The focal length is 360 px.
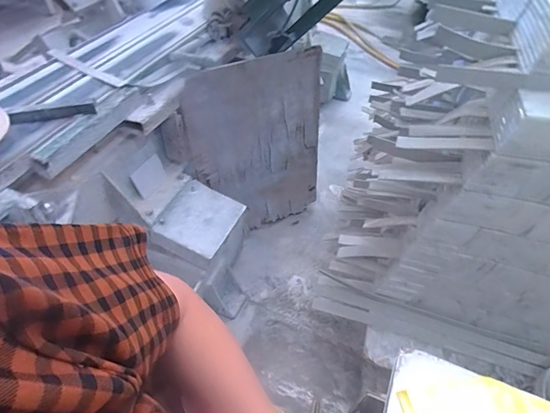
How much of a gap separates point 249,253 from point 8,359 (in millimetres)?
1460

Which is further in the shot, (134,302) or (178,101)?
(178,101)

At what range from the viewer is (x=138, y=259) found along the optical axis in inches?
11.11

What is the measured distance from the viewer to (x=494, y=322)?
1.080 meters

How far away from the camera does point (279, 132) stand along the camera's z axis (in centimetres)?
147.4

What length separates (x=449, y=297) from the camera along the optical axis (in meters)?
1.079

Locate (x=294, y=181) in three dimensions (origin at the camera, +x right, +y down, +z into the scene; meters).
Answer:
(0.087, -0.111, 1.650)

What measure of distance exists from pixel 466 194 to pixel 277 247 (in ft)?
3.096

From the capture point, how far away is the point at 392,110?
104.6 centimetres

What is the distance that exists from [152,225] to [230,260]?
14.35 inches

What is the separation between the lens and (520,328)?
3.452 ft

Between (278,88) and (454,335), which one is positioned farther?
(278,88)

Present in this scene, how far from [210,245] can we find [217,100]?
49.3 centimetres

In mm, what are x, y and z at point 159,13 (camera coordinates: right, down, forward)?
(-492, -820, 1545)

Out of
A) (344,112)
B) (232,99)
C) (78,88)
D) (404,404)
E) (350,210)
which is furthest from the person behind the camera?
(344,112)

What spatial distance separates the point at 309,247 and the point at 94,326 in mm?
1477

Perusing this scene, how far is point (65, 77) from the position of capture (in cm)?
112.5

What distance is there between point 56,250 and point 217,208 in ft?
3.670

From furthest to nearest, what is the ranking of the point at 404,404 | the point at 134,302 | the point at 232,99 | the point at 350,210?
1. the point at 350,210
2. the point at 232,99
3. the point at 404,404
4. the point at 134,302

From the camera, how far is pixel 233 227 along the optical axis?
4.211 feet

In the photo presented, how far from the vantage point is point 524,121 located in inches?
26.12

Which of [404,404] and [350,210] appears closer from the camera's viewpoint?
[404,404]

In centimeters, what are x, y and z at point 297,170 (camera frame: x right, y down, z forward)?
(10.0, -16.3, 162.3)
